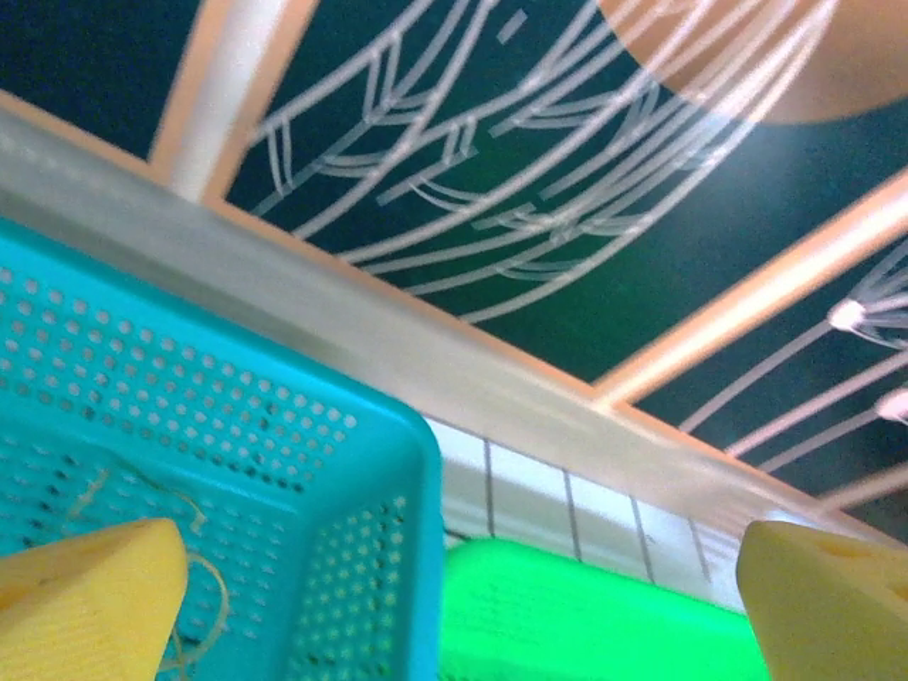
Which thirds line would the teal basket at x=144, y=407 have to cross the centre of the frame to reach: left or right?

right

Trimming one side off the image so that the part of the teal basket at x=144, y=407 is cut out, which side goes, the left or right?

left

